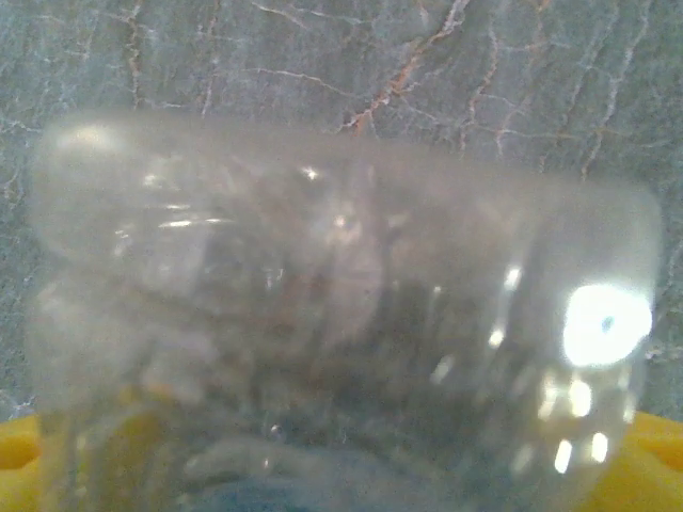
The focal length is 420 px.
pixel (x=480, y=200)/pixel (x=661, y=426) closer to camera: pixel (x=661, y=426)
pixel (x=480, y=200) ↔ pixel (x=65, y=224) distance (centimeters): 10.7
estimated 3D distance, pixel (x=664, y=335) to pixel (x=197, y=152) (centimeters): 11.6
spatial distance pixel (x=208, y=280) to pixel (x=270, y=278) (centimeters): 1.5
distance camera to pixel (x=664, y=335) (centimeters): 9.0
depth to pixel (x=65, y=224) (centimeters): 11.1
